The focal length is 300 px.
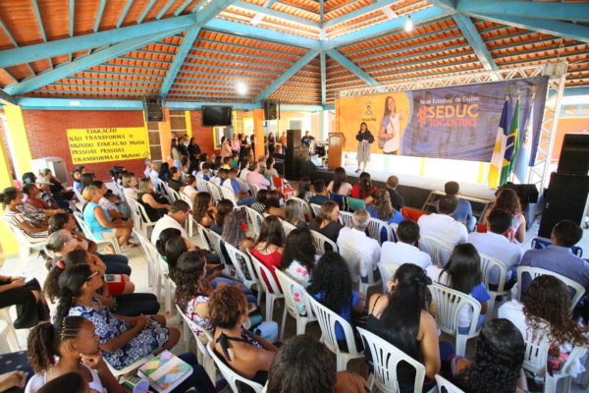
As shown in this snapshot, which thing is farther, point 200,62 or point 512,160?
point 200,62

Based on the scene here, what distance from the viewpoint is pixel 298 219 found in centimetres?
378

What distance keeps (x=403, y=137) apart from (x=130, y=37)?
6578mm

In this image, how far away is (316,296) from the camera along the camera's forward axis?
81.3 inches

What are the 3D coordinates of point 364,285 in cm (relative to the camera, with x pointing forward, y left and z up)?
(291, -69, -87)

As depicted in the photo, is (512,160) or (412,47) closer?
(512,160)

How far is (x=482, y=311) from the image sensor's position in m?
2.26

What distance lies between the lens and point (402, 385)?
1606 millimetres

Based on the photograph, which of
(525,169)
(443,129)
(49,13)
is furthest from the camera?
(443,129)

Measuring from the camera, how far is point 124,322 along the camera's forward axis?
6.42 feet

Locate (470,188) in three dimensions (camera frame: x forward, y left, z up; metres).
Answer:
(6.71, -3.98, 0.19)

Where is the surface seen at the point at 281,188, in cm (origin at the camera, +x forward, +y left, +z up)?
(648, 29, 18)

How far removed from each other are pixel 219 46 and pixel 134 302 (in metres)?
8.23

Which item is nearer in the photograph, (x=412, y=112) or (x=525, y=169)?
(x=525, y=169)

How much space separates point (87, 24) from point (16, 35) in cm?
100

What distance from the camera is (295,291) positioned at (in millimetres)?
2242

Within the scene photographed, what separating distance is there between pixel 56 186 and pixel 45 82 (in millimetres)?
2439

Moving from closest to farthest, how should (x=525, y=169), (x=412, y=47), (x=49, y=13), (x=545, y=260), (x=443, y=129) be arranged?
(x=545, y=260), (x=49, y=13), (x=525, y=169), (x=443, y=129), (x=412, y=47)

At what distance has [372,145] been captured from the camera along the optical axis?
8.71 metres

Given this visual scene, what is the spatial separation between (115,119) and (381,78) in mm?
9521

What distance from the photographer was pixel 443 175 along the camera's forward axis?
26.6 ft

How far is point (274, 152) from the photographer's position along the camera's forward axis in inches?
516

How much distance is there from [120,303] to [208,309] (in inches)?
52.0
